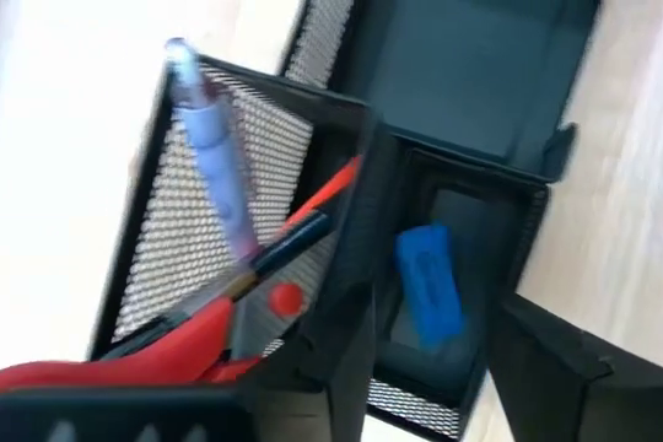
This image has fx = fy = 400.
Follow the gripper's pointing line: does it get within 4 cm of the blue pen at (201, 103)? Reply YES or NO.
NO
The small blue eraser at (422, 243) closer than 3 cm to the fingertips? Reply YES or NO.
NO
